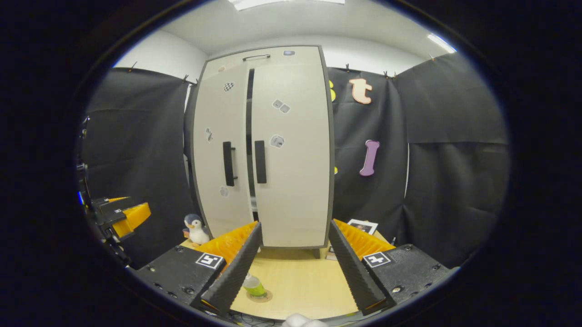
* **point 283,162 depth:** 17.6 inches
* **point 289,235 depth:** 19.2 inches
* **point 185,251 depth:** 2.5 inches
